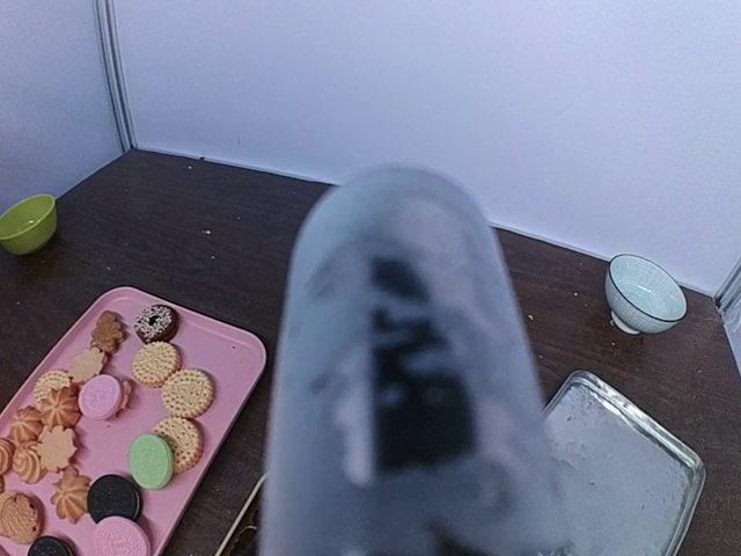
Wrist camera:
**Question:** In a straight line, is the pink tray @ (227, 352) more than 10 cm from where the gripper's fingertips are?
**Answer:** yes

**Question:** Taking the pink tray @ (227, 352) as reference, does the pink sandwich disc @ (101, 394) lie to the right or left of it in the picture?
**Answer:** left

